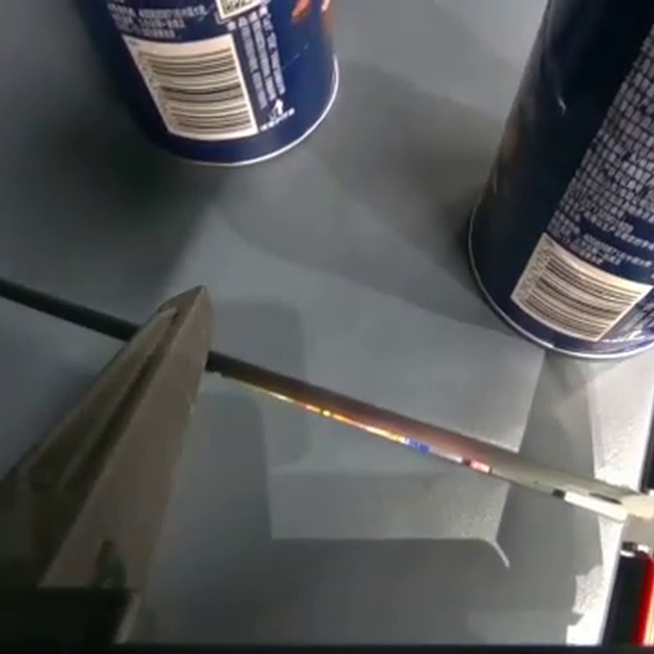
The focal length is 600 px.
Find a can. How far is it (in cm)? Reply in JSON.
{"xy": [224, 66], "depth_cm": 14.9}
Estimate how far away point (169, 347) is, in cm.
10.3
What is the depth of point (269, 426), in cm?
15.9
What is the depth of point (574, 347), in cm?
16.4
